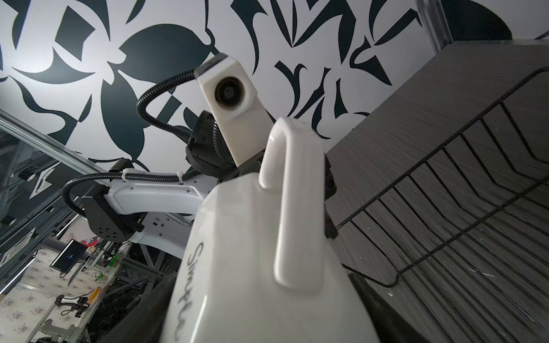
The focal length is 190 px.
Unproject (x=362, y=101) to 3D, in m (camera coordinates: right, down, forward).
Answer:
(0.334, -0.223, 0.632)

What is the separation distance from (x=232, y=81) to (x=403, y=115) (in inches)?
20.61

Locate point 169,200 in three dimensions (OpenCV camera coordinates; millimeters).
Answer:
(-148, 41, 309)

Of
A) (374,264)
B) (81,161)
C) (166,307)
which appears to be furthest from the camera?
(81,161)

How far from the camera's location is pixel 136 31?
19.54 inches

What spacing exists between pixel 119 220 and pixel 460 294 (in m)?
0.531

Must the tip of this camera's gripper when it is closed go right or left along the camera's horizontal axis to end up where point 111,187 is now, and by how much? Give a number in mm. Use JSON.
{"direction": "left", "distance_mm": 247}

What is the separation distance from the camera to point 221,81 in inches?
5.03

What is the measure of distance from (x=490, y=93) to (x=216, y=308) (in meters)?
0.572

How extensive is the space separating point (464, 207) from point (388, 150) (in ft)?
0.625

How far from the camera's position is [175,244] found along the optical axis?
423 millimetres

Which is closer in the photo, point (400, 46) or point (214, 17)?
point (214, 17)

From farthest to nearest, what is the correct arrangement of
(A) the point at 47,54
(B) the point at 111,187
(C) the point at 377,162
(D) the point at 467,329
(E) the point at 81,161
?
(E) the point at 81,161, (A) the point at 47,54, (C) the point at 377,162, (B) the point at 111,187, (D) the point at 467,329

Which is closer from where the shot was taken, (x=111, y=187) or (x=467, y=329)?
(x=467, y=329)

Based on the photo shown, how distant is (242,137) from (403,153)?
0.426 meters

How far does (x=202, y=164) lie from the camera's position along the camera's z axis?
225 millimetres

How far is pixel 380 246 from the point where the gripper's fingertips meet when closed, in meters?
0.357

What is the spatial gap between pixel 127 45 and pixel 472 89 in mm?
812

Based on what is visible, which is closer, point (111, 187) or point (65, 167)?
point (111, 187)

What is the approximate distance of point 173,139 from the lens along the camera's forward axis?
2.124 feet

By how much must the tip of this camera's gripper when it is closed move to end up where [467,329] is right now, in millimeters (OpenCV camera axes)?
(254, 129, 141)

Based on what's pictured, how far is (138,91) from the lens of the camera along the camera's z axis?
56.7 cm

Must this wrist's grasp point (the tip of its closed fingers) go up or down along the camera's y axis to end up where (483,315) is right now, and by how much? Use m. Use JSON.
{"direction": "down", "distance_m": 0.110}

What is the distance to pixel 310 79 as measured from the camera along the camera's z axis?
58.8 cm

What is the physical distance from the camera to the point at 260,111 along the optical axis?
155 mm

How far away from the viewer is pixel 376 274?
0.339 m

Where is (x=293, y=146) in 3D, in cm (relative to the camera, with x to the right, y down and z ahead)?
(1.2, -0.9, 7.2)
